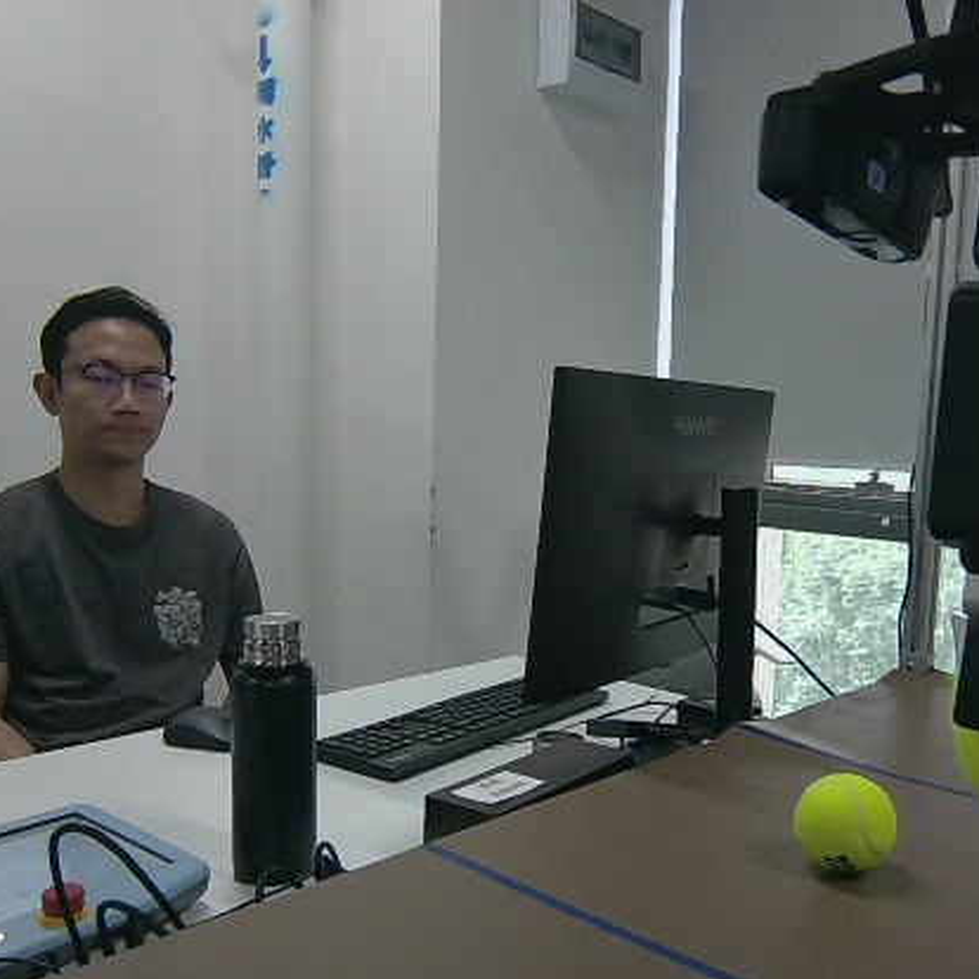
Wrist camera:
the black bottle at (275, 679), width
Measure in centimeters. around 6.6 cm
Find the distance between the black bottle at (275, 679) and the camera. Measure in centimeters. around 91.6 cm
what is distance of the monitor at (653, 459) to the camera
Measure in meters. around 1.143 m
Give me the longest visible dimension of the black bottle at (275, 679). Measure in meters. around 0.227 m
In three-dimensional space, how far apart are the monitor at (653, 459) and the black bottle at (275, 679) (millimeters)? around 450 mm
